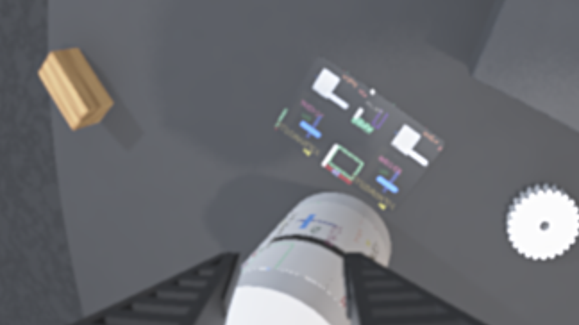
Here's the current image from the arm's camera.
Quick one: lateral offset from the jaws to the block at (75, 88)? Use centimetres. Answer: left 15.9 centimeters
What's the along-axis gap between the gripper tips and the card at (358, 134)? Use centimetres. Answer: about 11.7 centimeters
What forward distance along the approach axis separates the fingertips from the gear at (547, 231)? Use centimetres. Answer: about 7.5 centimeters
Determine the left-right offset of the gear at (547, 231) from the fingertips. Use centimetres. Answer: right 13.5 centimeters
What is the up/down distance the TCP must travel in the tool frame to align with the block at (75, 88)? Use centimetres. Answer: up 4.5 centimeters
